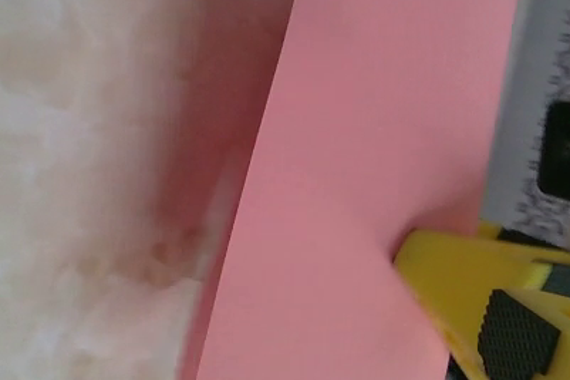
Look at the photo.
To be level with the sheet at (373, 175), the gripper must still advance 3.1 in.
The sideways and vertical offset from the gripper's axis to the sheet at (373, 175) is 2.0 in to the right and 0.9 in down.
